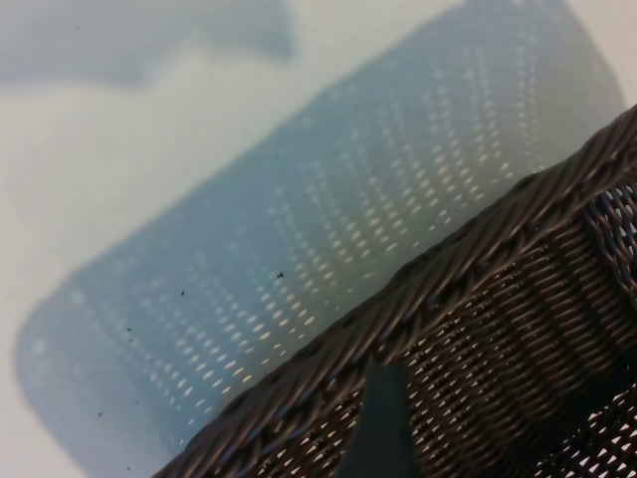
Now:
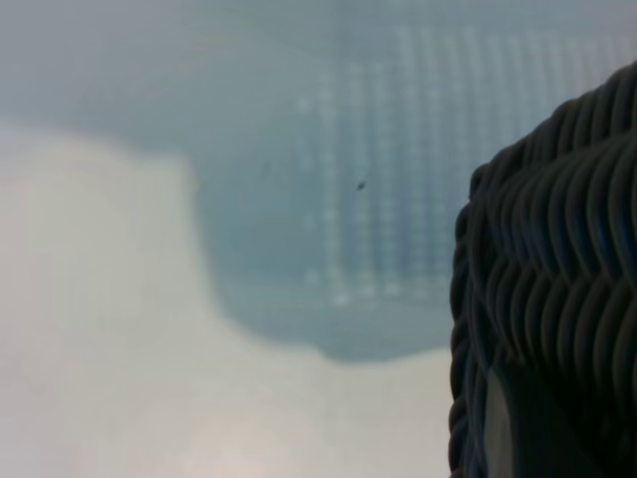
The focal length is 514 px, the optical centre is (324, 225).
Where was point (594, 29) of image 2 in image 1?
[493, 41]
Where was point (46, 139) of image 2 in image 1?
out of view
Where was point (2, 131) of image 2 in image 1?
out of view
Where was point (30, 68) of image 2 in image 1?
out of view
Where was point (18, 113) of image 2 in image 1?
out of view
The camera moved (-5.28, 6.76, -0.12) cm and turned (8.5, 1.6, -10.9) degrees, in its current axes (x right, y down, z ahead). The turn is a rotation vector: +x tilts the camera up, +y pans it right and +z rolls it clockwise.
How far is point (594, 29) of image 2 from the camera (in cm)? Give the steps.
In image 1: (493, 41)
Lens distortion: small
Corrected for the turn = (493, 41) rotated by (-8.5, -1.6, 10.9) degrees = (495, 156)
Disparity in y = 156 - 29 = 127 px
Pixels from centre = 156 - 225 = -69 px
Depth = (focal length * move down - pixels from centre * move ahead) / disparity = (514 * 6.76 - (-69) * (-0.12)) / 127 = (3474.64 - 8.28) / 127 = 3466.36 / 127 = 27.3 cm
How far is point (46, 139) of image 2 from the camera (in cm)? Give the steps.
In image 1: out of view, so can't triangulate
Depth by eye ≈ 18.9 cm
